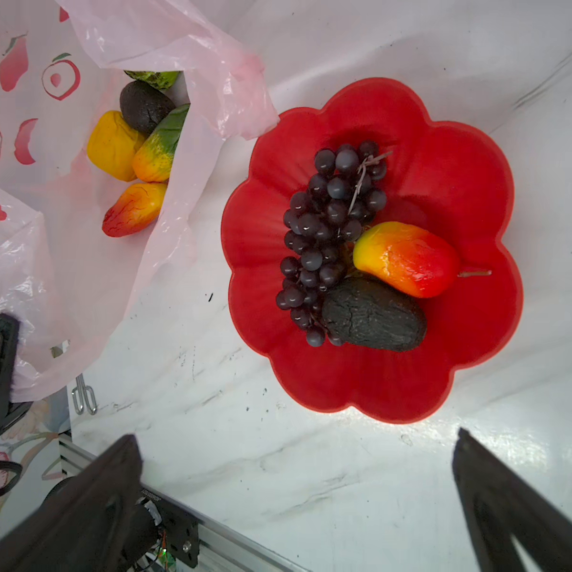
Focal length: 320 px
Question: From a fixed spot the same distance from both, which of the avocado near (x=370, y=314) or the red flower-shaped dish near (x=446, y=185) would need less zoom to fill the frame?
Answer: The red flower-shaped dish.

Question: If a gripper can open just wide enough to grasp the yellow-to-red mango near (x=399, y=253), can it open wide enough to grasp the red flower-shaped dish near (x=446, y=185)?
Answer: No.

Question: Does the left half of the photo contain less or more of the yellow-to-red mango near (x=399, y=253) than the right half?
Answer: Less.

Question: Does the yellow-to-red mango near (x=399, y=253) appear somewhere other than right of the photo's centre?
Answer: No.

